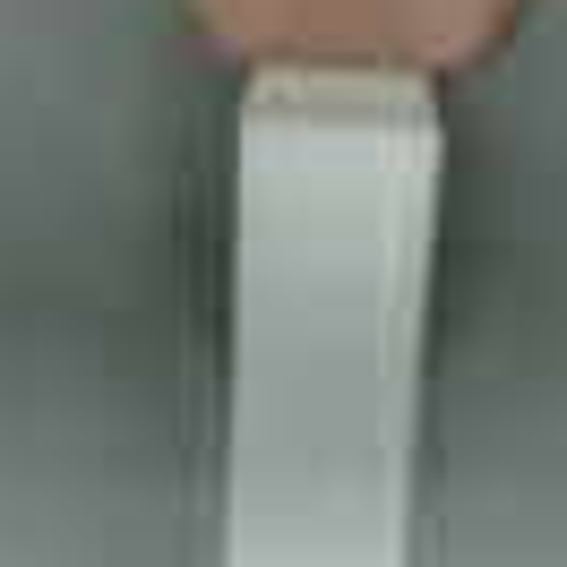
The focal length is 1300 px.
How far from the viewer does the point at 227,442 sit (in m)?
0.179

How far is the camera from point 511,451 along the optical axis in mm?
178

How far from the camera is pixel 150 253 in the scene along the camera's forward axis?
0.171 m

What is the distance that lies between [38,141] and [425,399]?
2.39 inches

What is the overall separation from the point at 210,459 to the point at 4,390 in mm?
29

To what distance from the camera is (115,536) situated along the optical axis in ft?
0.604

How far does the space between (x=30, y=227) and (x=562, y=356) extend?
0.072 meters

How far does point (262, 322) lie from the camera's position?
12.8cm

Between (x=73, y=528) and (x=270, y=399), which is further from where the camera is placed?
(x=73, y=528)

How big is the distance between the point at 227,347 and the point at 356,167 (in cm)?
5.8

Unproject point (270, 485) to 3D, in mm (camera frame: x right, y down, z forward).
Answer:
(-1, 21, 135)

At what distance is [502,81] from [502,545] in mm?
66

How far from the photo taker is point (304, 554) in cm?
13.7

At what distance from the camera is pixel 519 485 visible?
17.9cm

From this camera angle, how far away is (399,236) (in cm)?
12.3

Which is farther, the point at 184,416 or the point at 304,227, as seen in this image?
the point at 184,416

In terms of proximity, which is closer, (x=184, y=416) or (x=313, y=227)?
(x=313, y=227)

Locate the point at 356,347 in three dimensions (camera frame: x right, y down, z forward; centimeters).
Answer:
(0.7, 0.6, 12.8)

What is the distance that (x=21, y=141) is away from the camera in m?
0.167

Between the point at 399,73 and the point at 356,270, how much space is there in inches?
1.14

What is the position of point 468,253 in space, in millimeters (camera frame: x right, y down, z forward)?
(24, -4, 169)
